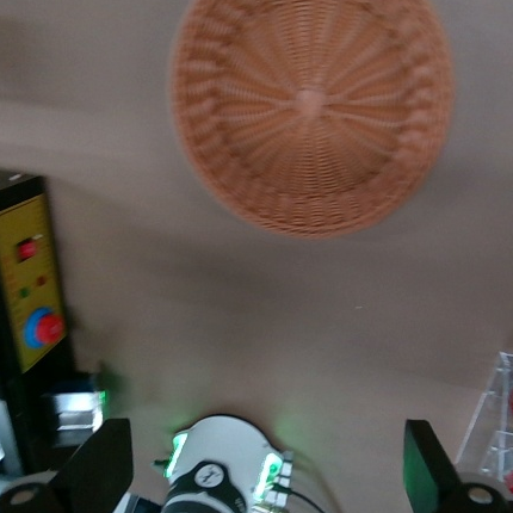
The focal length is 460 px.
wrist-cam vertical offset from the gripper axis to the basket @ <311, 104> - up 18.6cm
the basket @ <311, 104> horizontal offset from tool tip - right 2.1cm
